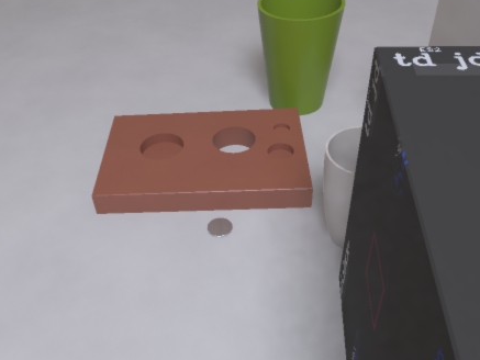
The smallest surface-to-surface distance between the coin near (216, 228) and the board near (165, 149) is 0.4 inches.
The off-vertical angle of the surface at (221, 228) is 89°.
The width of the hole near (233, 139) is 1.4 inches.
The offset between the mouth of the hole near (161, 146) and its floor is 0.4 inches.
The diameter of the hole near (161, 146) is 1.4 inches.
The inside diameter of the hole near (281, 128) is 0.5 inches.
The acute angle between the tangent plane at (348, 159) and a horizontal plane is 87°.
